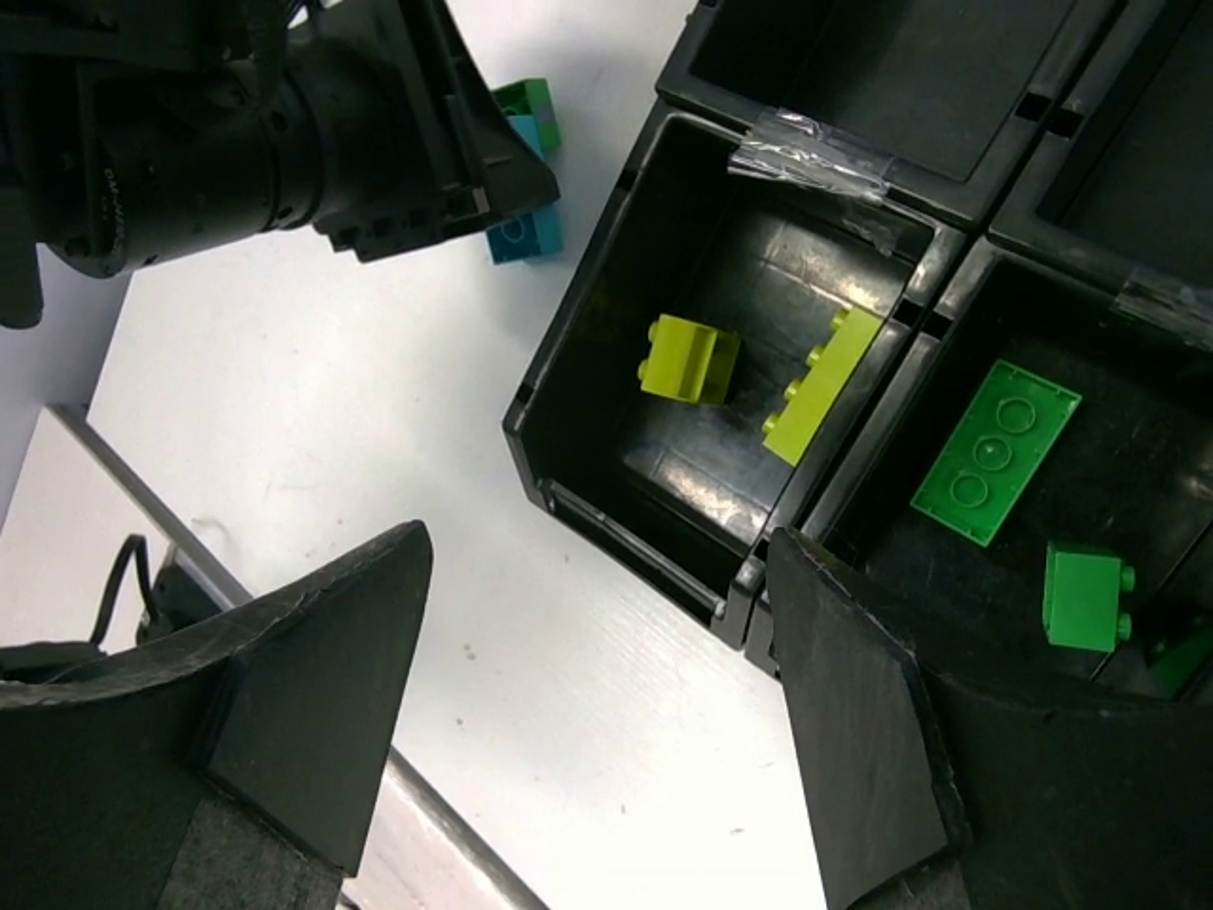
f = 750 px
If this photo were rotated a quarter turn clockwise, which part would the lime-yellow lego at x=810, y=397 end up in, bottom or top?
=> bottom
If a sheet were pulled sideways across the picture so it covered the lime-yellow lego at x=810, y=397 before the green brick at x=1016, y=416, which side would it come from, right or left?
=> left
